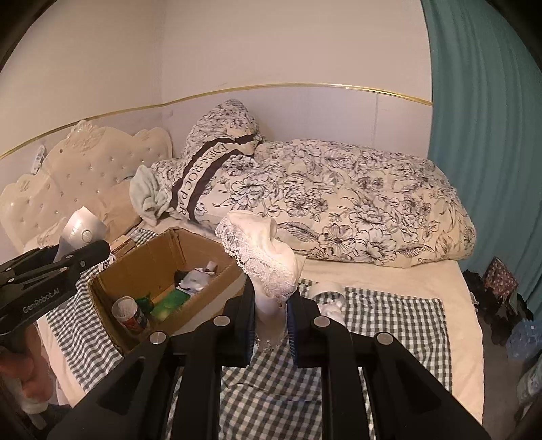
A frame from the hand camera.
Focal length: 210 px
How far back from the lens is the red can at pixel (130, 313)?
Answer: 31.2cm
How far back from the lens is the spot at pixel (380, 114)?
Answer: 91.1cm
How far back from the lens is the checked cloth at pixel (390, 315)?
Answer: 38.3cm
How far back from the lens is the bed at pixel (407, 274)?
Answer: 50.0cm
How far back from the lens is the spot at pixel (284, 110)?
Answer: 113.6cm
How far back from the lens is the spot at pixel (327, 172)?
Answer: 70.3cm
